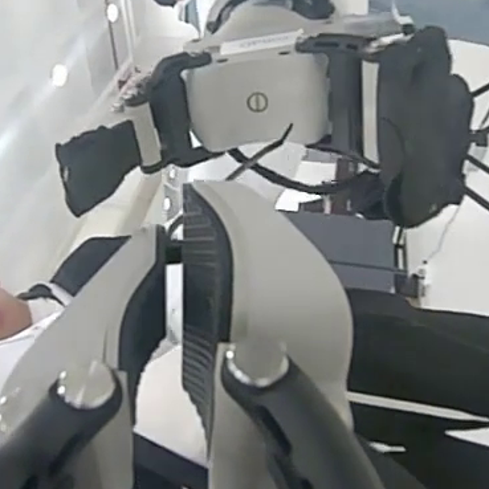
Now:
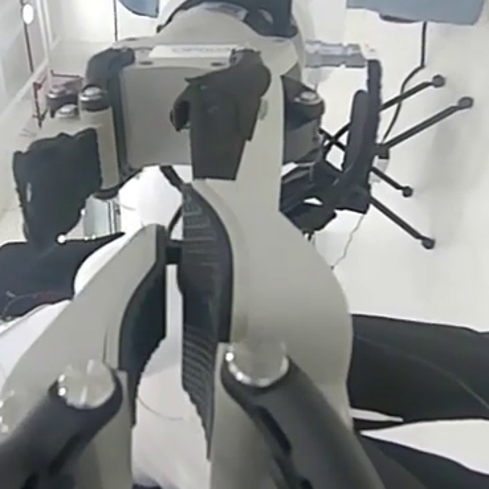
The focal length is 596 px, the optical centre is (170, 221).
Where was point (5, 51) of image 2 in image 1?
[91, 50]
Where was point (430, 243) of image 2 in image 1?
out of view
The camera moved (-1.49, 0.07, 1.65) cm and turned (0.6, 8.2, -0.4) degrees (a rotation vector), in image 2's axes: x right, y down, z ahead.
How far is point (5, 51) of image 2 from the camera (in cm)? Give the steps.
Match in image 1: (91, 50)
Lens distortion: small
Corrected for the turn = (91, 50) rotated by (-0.6, -8.2, 0.4) degrees = (4, 51)
Disparity in x = 4 − 5 = -1 px, too small to triangulate
Estimated depth ≈ 588.2 cm
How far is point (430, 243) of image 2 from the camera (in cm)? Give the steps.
Match in image 1: out of view, so can't triangulate
Estimated depth ≈ 261.9 cm
